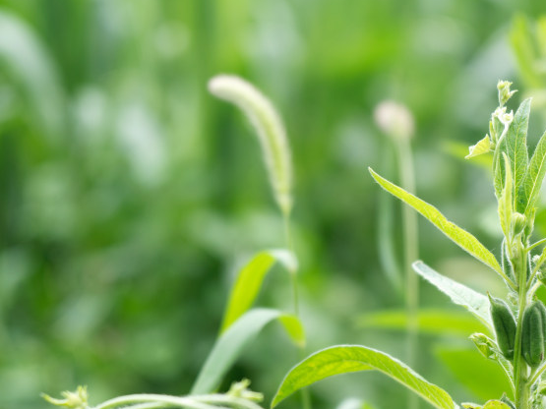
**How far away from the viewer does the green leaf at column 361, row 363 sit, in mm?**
431 mm

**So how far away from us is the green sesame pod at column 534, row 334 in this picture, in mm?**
415 mm

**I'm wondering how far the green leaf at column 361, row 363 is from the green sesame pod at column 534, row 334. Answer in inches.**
2.6 in

